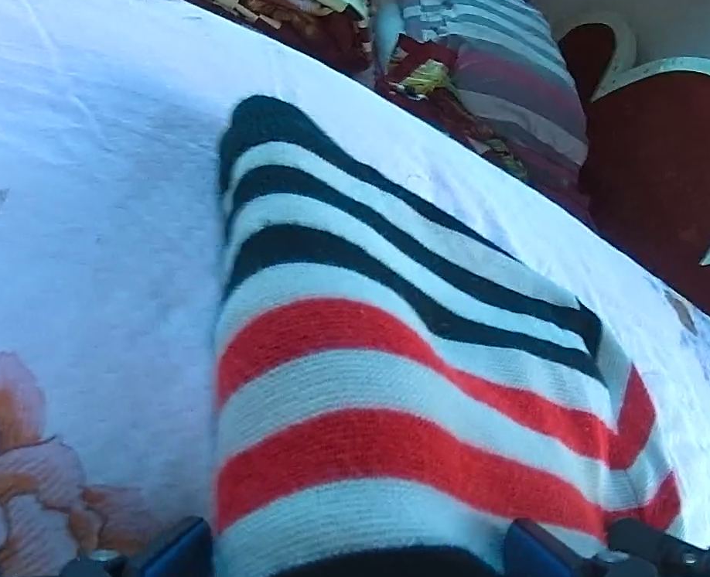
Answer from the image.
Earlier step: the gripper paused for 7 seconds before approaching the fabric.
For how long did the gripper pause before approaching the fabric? 7 seconds
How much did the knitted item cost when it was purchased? The price of the knitted item cannot be determined from the photo.
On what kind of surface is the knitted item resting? It is resting on a light-coloured sheet with a floral print.
Checking: how far is the red scalloped headboard at (684, 178) from my camera right now, in cm? Reply in plain English. The distance between the lens and the red scalloped headboard at (684, 178) is 128.1 centimetres.
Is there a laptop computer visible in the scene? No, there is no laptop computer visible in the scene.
